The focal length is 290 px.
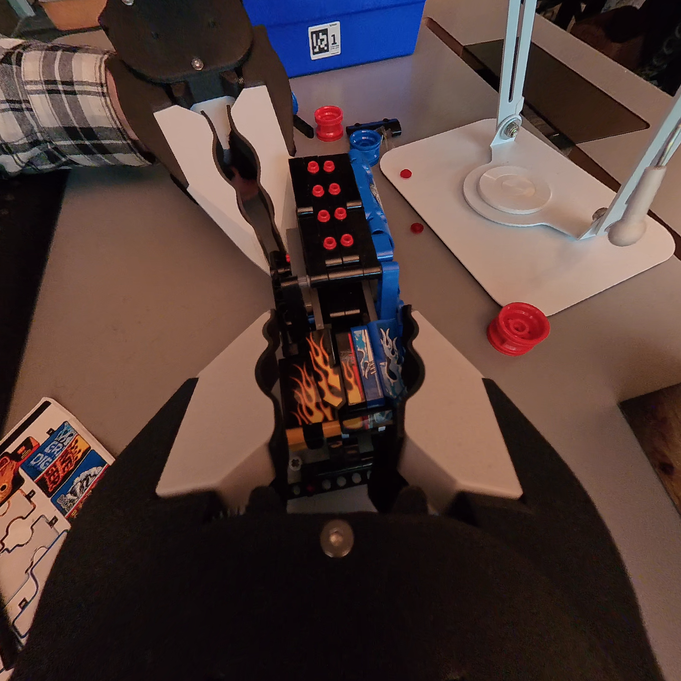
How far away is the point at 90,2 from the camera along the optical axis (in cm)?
45.8

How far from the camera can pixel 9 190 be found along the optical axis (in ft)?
0.860

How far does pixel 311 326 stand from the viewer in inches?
5.76

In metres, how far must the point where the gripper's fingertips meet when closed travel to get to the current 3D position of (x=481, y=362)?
0.108

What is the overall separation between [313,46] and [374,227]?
0.388 m

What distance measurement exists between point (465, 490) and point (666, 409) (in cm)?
17.0

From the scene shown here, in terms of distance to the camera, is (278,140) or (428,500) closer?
(428,500)

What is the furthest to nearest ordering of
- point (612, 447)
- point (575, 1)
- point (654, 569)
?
1. point (575, 1)
2. point (612, 447)
3. point (654, 569)

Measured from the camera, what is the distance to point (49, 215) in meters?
0.266

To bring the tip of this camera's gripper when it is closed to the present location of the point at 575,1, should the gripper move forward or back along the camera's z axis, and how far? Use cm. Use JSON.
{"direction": "forward", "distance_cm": 153.0}

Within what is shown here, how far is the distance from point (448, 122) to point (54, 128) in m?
0.374

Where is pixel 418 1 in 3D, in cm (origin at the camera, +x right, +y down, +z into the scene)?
(9.6, -41.8, 35.2)

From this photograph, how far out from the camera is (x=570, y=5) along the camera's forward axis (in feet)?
5.552

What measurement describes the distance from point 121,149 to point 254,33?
16.5 cm

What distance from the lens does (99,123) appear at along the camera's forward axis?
23.2cm

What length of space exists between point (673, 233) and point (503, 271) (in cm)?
15.5

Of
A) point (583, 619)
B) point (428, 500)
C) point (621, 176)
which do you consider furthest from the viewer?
point (621, 176)

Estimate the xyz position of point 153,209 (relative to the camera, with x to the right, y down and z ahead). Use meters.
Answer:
(-0.179, -0.126, 0.274)

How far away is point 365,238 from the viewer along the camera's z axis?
0.135 metres

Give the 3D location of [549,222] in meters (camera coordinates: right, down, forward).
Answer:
(0.174, -0.098, 0.237)

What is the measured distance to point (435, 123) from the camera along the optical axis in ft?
1.064

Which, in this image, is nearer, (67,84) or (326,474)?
(326,474)

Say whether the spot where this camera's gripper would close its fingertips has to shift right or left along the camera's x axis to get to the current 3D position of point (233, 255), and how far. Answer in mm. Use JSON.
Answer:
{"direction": "left", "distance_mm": 92}

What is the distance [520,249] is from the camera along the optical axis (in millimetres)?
232

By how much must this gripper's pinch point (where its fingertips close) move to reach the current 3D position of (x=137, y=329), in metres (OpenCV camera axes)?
(-0.152, 0.007, 0.061)

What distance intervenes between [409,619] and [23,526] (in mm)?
227

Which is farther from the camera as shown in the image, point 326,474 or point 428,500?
point 326,474
